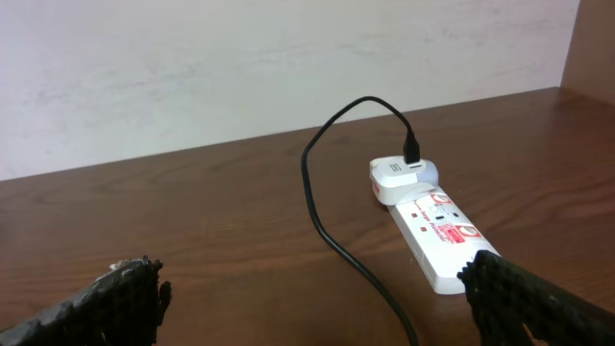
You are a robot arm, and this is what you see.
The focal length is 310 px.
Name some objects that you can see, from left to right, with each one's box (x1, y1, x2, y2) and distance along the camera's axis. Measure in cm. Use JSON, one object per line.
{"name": "black cable", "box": [301, 96, 419, 346], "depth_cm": 35.0}
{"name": "white power strip", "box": [370, 157, 499, 294], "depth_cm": 29.7}
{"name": "white plug adapter", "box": [370, 156, 438, 206], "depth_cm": 34.0}

